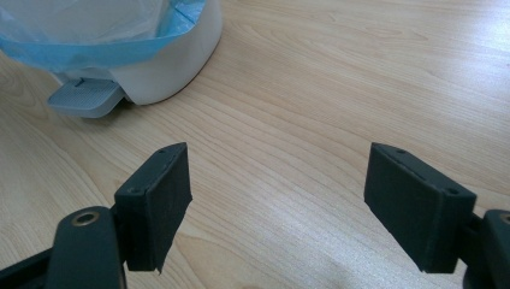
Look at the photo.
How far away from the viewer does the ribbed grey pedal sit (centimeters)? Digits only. 24.0
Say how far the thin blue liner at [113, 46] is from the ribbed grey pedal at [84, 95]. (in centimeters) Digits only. 7.2
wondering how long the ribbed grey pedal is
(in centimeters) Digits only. 7.2
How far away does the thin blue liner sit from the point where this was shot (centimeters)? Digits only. 19.8
